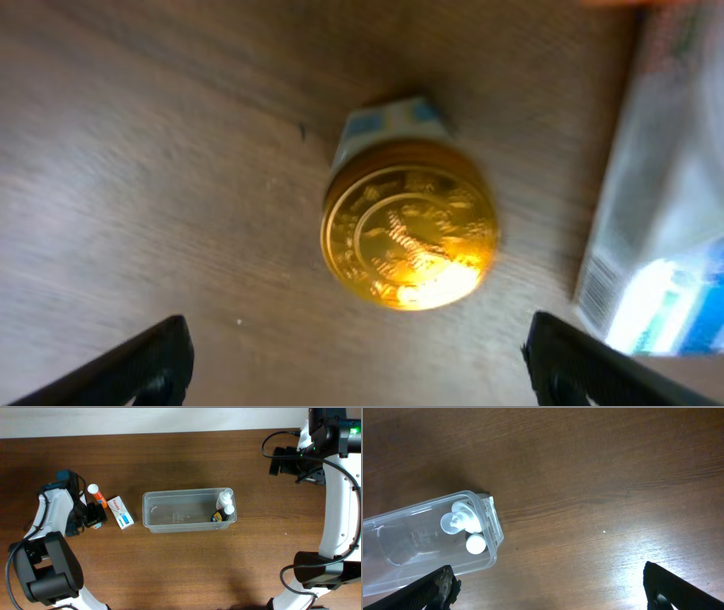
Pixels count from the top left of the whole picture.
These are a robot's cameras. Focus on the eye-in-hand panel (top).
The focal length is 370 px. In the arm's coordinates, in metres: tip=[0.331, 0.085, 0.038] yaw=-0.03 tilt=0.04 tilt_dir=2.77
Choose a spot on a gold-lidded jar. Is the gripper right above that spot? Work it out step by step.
Gold-lidded jar: at (410, 236)
Going straight down, the gripper lands at: (365, 239)
Offset right in the picture: about 0.010 m
Offset up in the picture: about 0.033 m
Picture right, in the arm's axes = (cos(yaw), sin(yaw)) = (cos(-0.03), sin(-0.03)) = (1.000, -0.030)
Picture up, in the arm's axes = (-sin(yaw), cos(yaw)) = (0.030, 1.000)
Move = offset right * picture right + offset up * picture up = 0.010 * (1.000, -0.030) + 0.033 * (0.030, 1.000) = (0.011, 0.033) m
Target = tip + move = (0.331, 0.085) + (0.011, 0.033) = (0.342, 0.118) m
Length of the move = sqrt(0.011^2 + 0.033^2) = 0.035 m
Lined up (within 0.02 m)? 0.035 >= 0.02, so no
